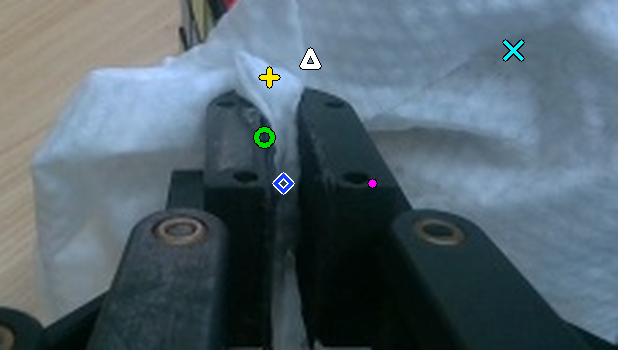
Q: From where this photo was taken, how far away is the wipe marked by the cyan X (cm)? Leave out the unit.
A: 10.2
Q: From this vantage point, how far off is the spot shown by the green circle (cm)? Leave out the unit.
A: 9.0
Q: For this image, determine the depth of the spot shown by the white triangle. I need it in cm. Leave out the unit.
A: 10.0
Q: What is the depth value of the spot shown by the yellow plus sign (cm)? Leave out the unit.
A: 9.7
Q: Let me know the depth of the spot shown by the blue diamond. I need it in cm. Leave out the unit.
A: 9.4
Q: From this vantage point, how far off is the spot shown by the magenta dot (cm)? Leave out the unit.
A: 7.7
